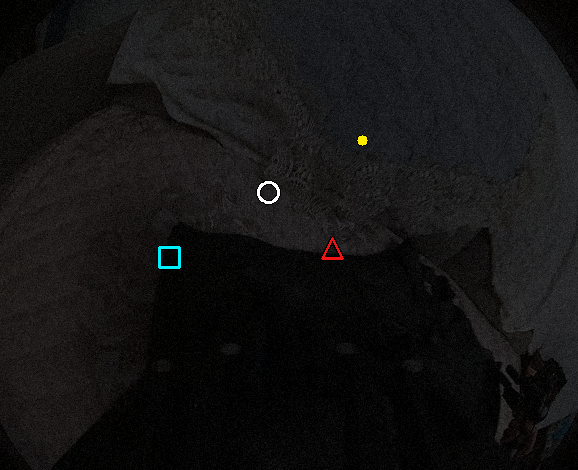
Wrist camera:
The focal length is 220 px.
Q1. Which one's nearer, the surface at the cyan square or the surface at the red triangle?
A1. The surface at the cyan square is closer.

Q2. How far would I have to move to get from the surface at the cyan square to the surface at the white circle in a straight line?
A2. Roughly 5.3 inches.

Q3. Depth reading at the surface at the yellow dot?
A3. Maybe 8.4 inches.

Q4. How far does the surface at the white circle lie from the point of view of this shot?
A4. Roughly 9.3 inches from the viewpoint.

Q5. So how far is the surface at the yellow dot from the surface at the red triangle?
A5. Around 5.0 inches.

